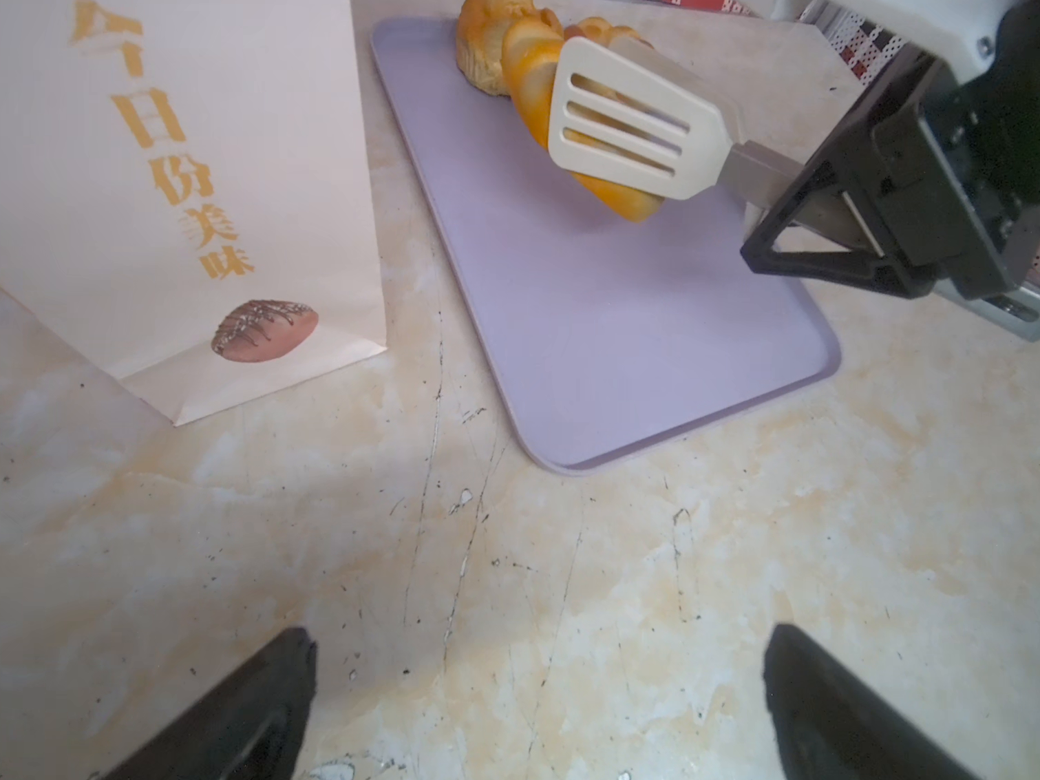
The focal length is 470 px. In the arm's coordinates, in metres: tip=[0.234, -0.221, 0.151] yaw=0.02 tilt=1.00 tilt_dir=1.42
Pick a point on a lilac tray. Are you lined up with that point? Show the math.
Lilac tray: pixel (620, 324)
Where the gripper would land, going straight down: (460, 665)
Gap right in the image ≈ 0.095 m
Gap up in the image ≈ 0.190 m
Image right, in the arm's axes = (cos(yaw), sin(yaw)) = (cos(0.02), sin(0.02)) = (1.000, 0.020)
Image up, in the arm's axes = (-sin(yaw), cos(yaw)) = (-0.020, 1.000)
Move = gap right × image right + gap up × image up = 0.095 × (1.000, 0.020) + 0.190 × (-0.020, 1.000) = (0.091, 0.192) m
New position = tip + move = (0.234, -0.221) + (0.091, 0.192) = (0.325, -0.029) m
Length of the move = √(0.091² + 0.192²) = 0.212 m
Lined up (within 0.02 m)? 0.212 ≥ 0.02, so no
